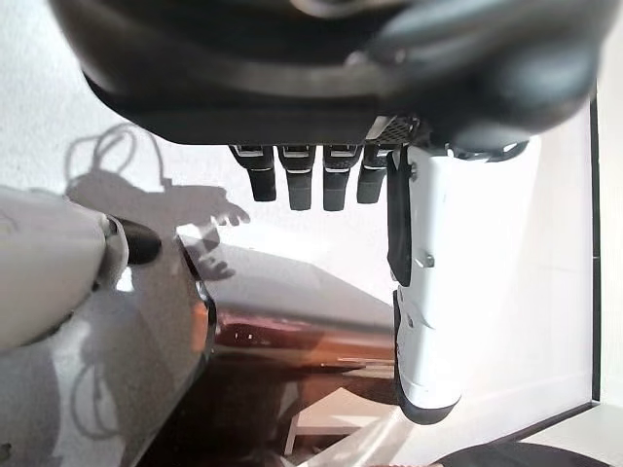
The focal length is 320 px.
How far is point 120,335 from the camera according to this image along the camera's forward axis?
1.606 feet

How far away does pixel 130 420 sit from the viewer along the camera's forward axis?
48.7 cm

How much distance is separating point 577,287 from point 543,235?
0.320 m

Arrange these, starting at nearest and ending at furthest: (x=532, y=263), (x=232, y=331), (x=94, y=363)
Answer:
1. (x=232, y=331)
2. (x=94, y=363)
3. (x=532, y=263)

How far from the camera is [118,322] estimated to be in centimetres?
48.9

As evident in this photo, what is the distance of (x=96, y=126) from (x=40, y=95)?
0.255 ft

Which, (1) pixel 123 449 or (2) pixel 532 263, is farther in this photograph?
(2) pixel 532 263

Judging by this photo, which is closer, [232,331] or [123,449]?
[232,331]

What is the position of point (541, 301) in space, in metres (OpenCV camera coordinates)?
(0.819, 0.264, 1.158)

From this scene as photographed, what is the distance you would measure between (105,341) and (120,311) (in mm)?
47

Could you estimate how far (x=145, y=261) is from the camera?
0.503 m

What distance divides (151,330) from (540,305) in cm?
126.4

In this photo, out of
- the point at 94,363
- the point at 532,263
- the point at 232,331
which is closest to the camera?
the point at 232,331

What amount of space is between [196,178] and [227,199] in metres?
0.065

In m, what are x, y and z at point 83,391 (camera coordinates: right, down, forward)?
(-0.346, 0.237, 0.459)

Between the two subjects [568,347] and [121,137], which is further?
[568,347]

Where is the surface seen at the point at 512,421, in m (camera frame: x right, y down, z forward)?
(0.623, 0.622, 1.014)

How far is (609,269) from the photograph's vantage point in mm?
1289

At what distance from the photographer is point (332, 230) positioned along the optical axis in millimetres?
701

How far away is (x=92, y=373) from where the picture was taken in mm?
468

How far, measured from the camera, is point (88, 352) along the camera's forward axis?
466 millimetres

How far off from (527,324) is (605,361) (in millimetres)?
501

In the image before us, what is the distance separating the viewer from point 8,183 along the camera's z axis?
0.436 meters
